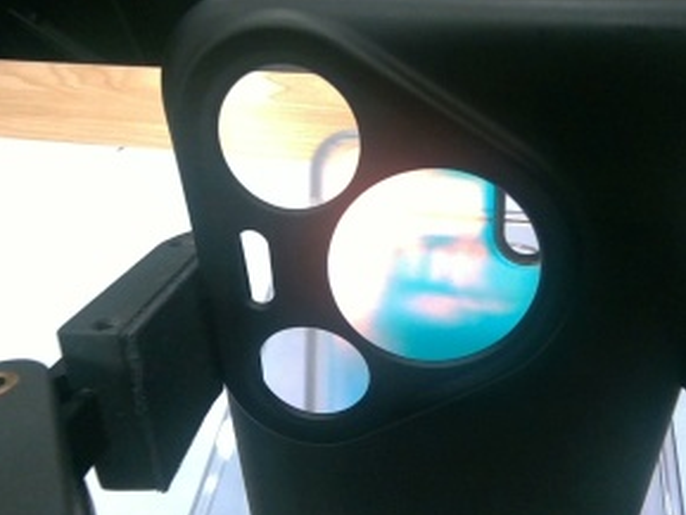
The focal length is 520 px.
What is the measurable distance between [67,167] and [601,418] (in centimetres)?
31.3

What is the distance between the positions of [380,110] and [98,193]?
26.2 cm

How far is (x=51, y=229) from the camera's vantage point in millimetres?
284

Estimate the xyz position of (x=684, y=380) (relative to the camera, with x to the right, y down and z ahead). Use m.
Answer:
(0.058, 0.021, 0.081)

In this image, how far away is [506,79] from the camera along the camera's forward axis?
6.7 cm

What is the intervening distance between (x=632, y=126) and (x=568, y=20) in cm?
1.7

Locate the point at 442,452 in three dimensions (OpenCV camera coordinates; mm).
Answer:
(18, 35, 90)

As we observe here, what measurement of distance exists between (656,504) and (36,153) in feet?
1.16

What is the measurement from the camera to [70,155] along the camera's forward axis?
31.9cm

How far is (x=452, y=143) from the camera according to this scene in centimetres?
7.0

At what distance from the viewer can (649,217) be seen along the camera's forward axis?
0.07m

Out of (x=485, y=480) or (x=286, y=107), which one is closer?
(x=485, y=480)

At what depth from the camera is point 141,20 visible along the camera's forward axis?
1.34 m

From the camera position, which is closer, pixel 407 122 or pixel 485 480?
pixel 407 122

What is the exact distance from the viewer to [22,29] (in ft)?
4.38

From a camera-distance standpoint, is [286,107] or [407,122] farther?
[286,107]

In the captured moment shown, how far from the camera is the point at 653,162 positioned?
0.221 ft

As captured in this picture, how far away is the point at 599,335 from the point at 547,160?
1.20 inches

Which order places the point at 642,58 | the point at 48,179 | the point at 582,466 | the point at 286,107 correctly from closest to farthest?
the point at 642,58 → the point at 582,466 → the point at 48,179 → the point at 286,107

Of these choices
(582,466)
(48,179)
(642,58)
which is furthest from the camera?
(48,179)

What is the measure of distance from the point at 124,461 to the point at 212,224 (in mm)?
36

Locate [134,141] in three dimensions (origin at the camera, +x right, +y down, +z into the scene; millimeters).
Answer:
(-133, -75, 351)

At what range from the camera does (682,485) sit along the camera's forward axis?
151 millimetres
